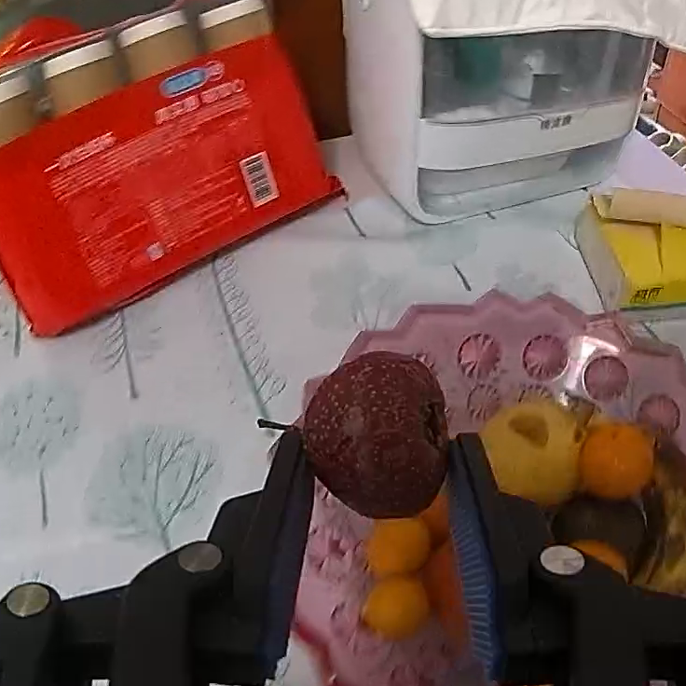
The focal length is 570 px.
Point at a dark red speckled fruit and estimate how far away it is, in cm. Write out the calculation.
Location: (376, 417)
Opposite edges: (368, 353), (382, 517)
Apparent size = √((382 - 368)² + (517 - 353)²) = 165 px
Real size ≈ 3.2 cm
Depth = focal length · real size / apparent size = 570 · 3.2 / 165 = 11.1 cm
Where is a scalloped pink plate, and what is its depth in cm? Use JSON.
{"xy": [500, 349], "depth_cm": 35.9}
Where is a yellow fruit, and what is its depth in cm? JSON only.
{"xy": [397, 606], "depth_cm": 24.6}
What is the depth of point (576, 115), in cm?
43.8
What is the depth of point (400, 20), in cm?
35.4
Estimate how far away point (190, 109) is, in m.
0.40
